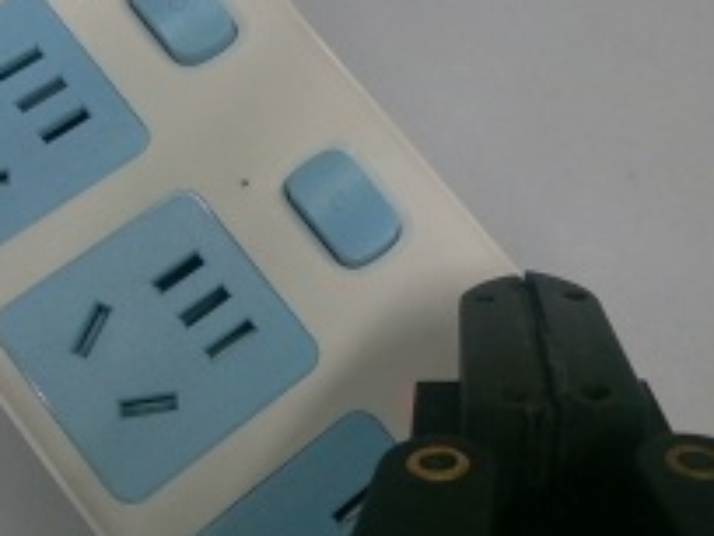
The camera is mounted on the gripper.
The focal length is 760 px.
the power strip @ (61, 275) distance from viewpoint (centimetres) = 12
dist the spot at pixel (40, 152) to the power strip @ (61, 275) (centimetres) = 2
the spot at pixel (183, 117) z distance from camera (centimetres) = 12
